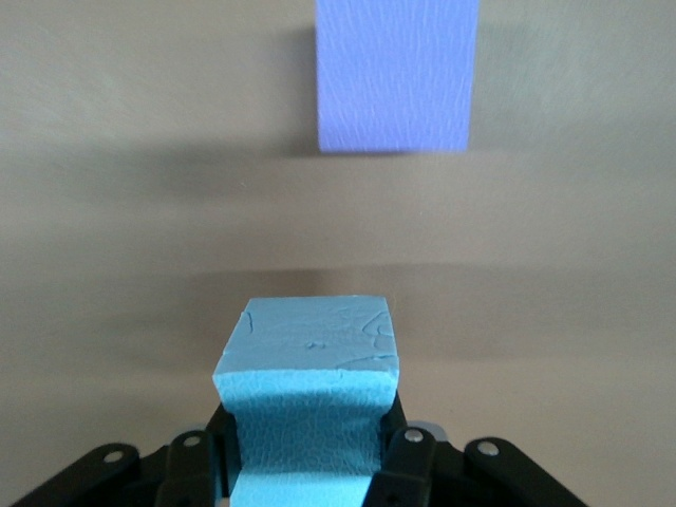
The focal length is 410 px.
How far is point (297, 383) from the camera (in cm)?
12.6
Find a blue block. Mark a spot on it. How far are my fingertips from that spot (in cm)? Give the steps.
Where the fingertips would meet: pixel (313, 404), depth ≈ 16.4 cm
Blue block: pixel (395, 60), depth ≈ 14.4 cm
Forward = object depth - fingertip depth = 14.4 - 16.4 = -2.0 cm
Right of the fingertips ≈ 3.0 cm
Down from the fingertips ≈ -12.8 cm
Distance = √(forward² + right² + down²) = √((-2.0)² + 3.0² + (-12.8)²) = 13.3 cm
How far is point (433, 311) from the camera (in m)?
0.242
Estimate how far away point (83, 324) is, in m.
0.249
